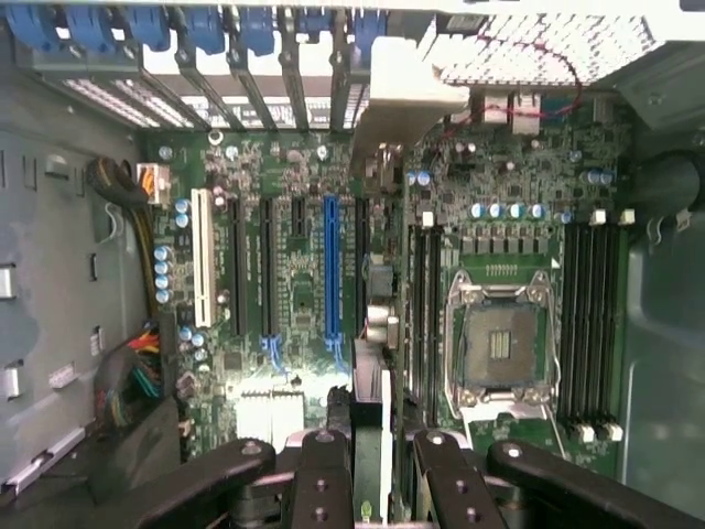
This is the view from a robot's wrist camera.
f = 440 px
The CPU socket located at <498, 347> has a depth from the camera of 30.0 cm.
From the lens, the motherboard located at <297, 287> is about 29.0 cm away.
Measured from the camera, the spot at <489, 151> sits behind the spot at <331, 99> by 7.4 cm.
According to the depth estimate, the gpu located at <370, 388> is 13.2 cm from the camera.
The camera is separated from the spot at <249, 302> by 28.8 cm.
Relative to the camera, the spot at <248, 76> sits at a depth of 18.1 cm.
